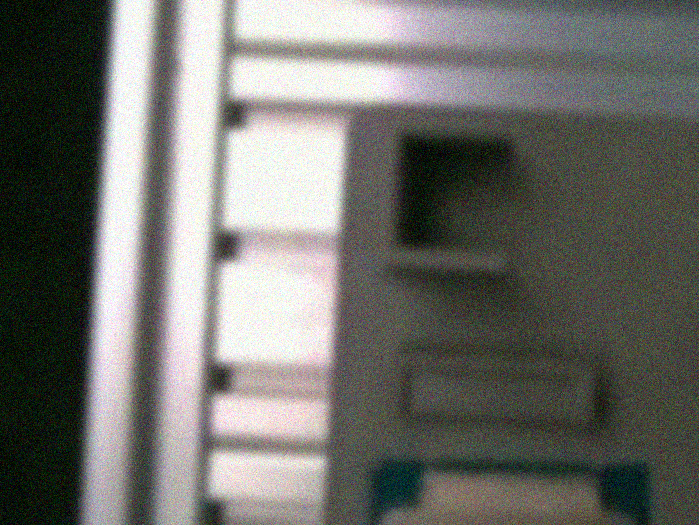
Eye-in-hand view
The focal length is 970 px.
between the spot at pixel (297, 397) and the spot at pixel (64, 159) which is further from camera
spot at pixel (64, 159)
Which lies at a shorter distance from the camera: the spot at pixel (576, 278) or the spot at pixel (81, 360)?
spot at pixel (576, 278)
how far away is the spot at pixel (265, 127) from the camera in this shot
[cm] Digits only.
29.9
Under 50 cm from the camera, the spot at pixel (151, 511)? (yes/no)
Yes.
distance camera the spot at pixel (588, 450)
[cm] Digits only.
27.8
